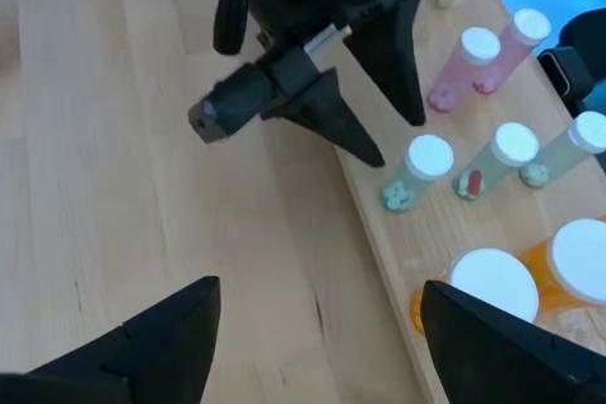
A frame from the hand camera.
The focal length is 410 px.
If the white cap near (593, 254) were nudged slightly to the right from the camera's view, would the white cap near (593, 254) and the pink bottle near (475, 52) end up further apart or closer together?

further apart

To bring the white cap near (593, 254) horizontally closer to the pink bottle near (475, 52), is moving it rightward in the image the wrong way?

yes

